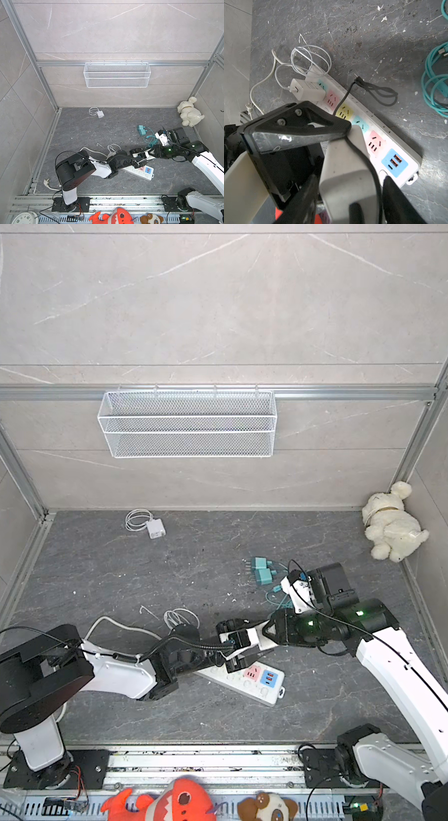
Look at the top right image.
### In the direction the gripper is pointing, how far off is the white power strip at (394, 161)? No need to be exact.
Approx. 0.10 m.

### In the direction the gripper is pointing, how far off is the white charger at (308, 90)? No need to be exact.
Approx. 0.18 m.

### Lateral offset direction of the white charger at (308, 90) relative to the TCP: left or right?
Left.

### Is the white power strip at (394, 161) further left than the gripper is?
Nope.

